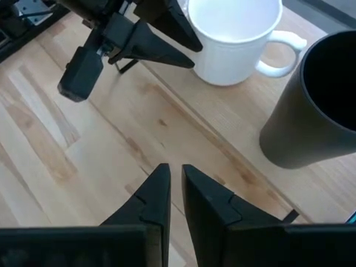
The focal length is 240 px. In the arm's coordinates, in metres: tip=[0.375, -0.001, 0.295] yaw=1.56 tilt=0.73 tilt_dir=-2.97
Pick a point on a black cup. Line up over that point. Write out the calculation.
Black cup: pixel (337, 97)
Where the gripper would land: (194, 211)
Offset right in the image ~ 0.128 m
Offset up in the image ~ 0.079 m
Image right, in the arm's axes = (cos(yaw), sin(yaw)) = (cos(1.56), sin(1.56)) = (0.011, 1.000)
Image up, in the arm's axes = (-sin(yaw), cos(yaw)) = (-1.000, 0.011)
Move = offset right * image right + offset up * image up = 0.128 * (0.011, 1.000) + 0.079 * (-1.000, 0.011) = (-0.078, 0.129) m
Goal = tip + move = (0.375, -0.001) + (-0.078, 0.129) = (0.297, 0.128) m
Distance to move = sqrt((-0.078)**2 + 0.129**2) = 0.151 m
Lined up to begin with (within 0.02 m)? 0.151 >= 0.02, so no
